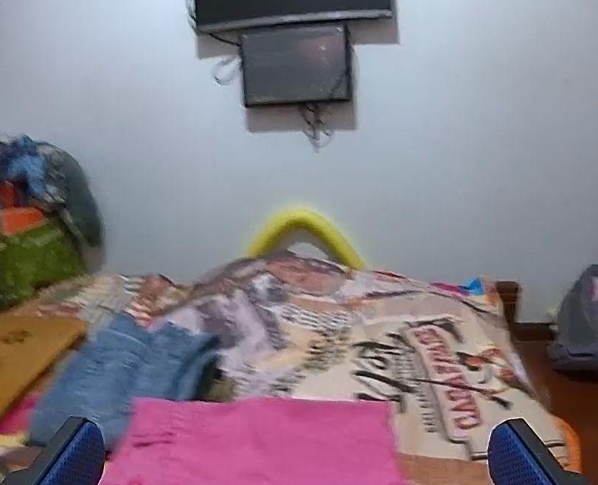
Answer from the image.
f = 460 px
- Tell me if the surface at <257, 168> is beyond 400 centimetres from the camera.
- no
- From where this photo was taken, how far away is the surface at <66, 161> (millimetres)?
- 1667 millimetres
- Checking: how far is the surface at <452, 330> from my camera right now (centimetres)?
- 70.6 centimetres
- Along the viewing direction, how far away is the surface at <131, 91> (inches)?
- 67.0 inches
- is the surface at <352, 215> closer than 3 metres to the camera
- yes
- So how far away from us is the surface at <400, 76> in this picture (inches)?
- 61.0 inches
